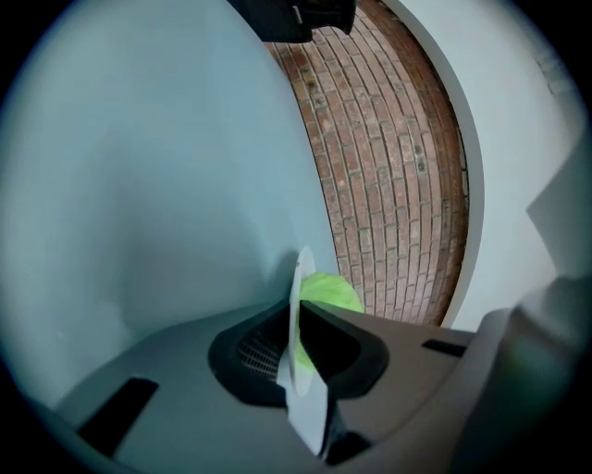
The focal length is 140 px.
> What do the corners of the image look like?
The corners are dark, with black vignetting around a rounded view.
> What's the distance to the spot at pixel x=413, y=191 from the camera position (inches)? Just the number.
17.9
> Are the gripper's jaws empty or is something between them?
Something is between the jaws.
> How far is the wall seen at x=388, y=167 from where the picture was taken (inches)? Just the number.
17.8
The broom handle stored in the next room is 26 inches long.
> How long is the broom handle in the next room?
26 inches
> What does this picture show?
A wide-angle view shows a black gripper with a thin white object and something bright green between its jaws, near a pale blue-grey surface and a brick wall.
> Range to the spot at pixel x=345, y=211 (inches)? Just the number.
22.0
